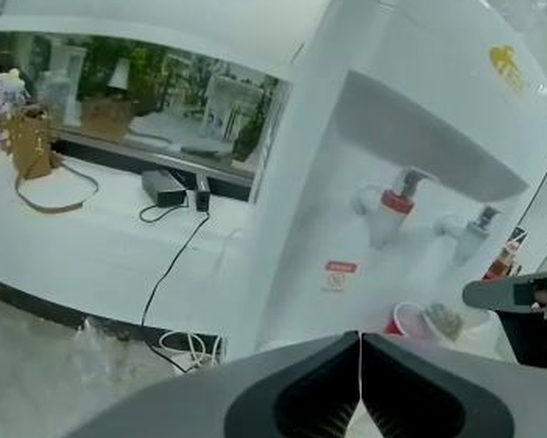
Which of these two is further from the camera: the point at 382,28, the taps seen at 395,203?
taps seen at 395,203

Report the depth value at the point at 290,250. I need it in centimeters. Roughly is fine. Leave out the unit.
21

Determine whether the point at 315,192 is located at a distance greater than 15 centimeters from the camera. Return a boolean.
true

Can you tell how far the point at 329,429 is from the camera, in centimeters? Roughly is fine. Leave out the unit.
7

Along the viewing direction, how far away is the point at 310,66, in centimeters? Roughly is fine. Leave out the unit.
13

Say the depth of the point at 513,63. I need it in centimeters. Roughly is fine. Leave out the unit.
10

